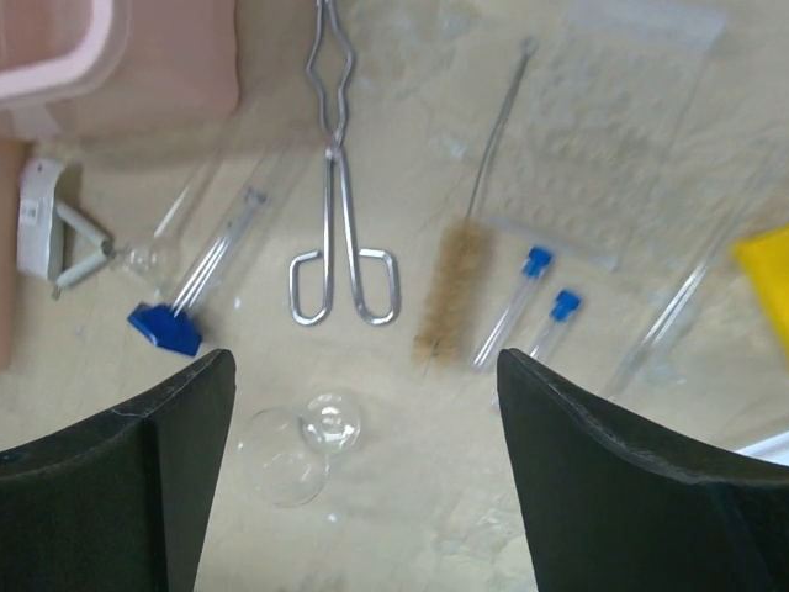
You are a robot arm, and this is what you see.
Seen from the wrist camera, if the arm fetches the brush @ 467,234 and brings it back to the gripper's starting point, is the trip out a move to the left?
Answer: No
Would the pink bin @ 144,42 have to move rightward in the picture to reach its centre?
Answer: Yes
